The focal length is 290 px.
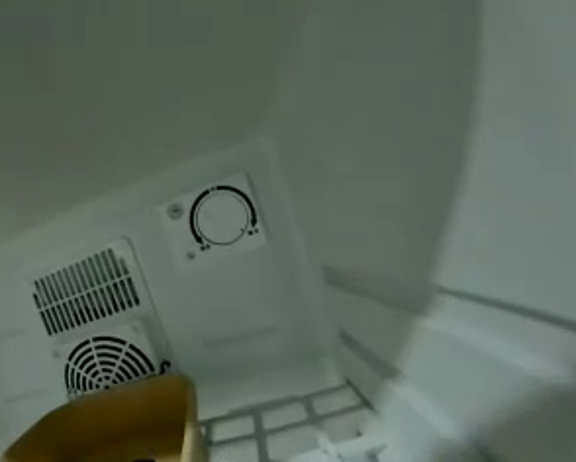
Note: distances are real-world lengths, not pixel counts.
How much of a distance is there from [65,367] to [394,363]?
235 millimetres

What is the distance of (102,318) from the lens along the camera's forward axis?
19.0 cm

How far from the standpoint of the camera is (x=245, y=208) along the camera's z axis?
0.718 ft

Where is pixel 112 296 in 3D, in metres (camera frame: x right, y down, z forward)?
(-0.130, 0.045, 0.194)

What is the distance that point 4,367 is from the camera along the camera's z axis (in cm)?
16.3

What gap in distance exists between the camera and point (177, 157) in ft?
0.663

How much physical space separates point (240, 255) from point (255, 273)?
0.017 meters

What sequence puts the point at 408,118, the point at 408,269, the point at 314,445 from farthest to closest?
the point at 314,445, the point at 408,269, the point at 408,118

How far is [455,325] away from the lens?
95 millimetres

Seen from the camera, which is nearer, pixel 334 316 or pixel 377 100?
pixel 377 100

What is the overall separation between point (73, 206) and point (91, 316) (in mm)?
88

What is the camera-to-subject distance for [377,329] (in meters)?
0.152

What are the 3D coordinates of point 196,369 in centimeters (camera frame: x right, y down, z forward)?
(-6.6, 10.4, 20.3)

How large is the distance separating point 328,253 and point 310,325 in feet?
0.205

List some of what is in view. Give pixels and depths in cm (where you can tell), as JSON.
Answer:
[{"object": "dial", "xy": [224, 214], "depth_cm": 21.6}, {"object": "wire shelf", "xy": [310, 423]}, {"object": "fan grille", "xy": [104, 361], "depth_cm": 18.0}, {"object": "yellow container", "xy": [77, 451]}]

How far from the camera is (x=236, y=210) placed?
217 mm

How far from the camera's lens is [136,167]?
0.190 m

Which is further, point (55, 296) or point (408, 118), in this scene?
point (55, 296)
